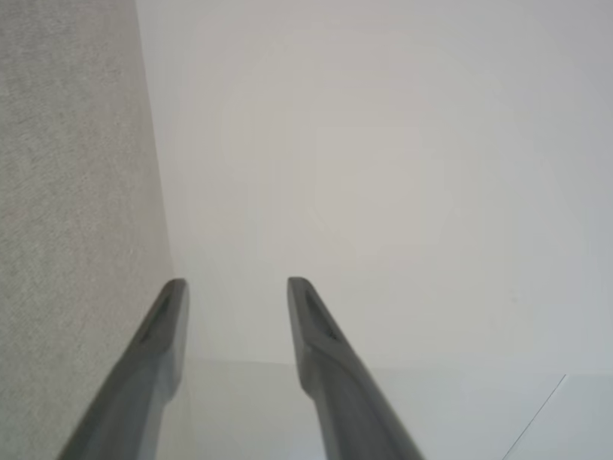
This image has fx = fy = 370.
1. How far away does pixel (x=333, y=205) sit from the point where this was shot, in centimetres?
64.0 cm
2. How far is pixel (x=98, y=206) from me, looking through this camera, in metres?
0.239 m
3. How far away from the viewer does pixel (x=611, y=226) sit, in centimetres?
64.1 cm
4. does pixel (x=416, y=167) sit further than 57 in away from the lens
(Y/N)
N
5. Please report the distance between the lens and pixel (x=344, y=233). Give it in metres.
0.668 m
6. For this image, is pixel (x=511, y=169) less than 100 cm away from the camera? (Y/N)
Y
